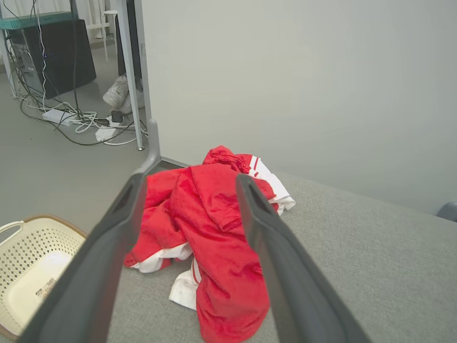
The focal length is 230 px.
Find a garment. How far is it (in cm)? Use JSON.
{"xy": [220, 238], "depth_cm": 26.0}
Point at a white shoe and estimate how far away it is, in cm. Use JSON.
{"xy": [117, 93], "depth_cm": 140.8}
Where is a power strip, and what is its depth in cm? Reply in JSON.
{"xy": [105, 134], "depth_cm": 130.4}
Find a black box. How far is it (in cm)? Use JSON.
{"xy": [54, 52], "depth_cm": 169.2}
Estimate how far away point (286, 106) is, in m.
0.67
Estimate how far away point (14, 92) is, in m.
1.83
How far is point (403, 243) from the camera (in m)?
0.34
